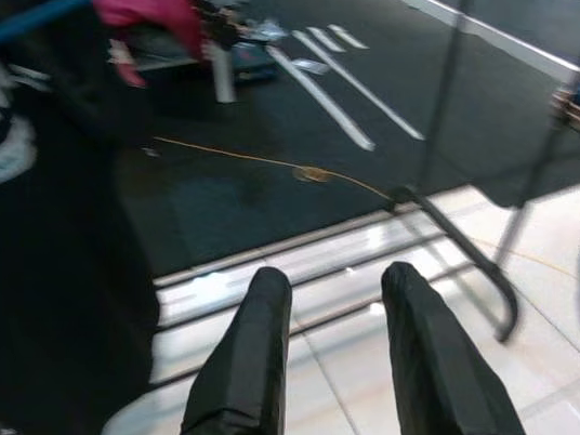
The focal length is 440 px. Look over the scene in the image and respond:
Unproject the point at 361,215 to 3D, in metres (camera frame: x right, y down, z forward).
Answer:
(0.199, -0.005, 1.202)

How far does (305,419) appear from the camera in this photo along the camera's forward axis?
0.819 metres

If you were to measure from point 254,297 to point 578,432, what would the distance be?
988 millimetres

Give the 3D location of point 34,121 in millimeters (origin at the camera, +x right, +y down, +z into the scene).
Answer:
(-240, -90, 418)

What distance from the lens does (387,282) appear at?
0.094 meters

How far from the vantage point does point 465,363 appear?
0.069 meters

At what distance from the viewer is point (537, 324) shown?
3.172 feet

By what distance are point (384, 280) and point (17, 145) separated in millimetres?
417

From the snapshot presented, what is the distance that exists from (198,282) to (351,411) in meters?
0.455

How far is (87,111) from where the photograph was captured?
44.6cm

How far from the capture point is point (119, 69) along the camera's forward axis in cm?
47.9

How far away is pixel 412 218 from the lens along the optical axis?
3.944 feet

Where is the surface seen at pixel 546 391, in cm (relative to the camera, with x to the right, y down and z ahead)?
(52.1, 35.2, 85.6)

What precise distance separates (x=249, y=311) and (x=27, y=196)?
1.400 ft

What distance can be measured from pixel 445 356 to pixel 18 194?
1.483ft

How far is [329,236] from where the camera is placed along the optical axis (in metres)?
1.150

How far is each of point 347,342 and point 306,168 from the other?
0.596 m

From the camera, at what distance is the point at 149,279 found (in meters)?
0.703
